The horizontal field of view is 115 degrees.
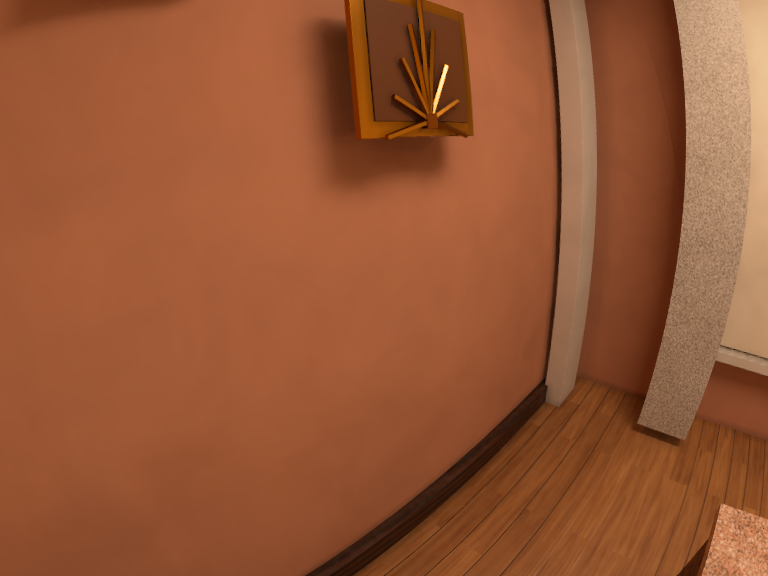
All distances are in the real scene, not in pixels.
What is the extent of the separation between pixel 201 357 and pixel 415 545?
4.173ft

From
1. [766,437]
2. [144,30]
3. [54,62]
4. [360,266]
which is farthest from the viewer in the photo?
[766,437]

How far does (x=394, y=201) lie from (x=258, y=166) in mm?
426

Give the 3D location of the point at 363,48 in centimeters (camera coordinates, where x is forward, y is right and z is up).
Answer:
(75.2, -4.7, 54.3)

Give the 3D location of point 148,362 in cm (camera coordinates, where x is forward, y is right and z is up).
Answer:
(70.0, -50.2, -15.9)

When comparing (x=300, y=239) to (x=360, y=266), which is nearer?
(x=300, y=239)

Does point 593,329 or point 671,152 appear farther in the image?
point 593,329

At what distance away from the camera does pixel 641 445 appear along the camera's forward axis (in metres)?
1.703

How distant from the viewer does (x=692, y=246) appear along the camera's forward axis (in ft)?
4.441

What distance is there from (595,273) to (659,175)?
29.12 inches

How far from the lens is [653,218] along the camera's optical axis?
176.1cm

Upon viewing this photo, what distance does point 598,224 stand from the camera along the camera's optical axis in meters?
2.038

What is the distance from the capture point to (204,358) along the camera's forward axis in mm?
791

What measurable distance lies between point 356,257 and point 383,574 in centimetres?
129.2

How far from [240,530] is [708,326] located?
2105 mm

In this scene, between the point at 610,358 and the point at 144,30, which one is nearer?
the point at 144,30

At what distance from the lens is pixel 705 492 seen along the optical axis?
4.147ft

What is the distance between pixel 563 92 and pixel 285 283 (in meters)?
1.628

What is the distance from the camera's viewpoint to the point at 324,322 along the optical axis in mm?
1004

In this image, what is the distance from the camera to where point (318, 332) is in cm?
99.8

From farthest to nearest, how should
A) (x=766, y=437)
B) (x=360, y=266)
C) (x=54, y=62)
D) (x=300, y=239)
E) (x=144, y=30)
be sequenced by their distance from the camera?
1. (x=766, y=437)
2. (x=360, y=266)
3. (x=300, y=239)
4. (x=144, y=30)
5. (x=54, y=62)

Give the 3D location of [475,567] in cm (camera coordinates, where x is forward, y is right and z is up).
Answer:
(126.0, 37.9, -115.6)

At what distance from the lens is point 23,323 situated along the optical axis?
1.634ft
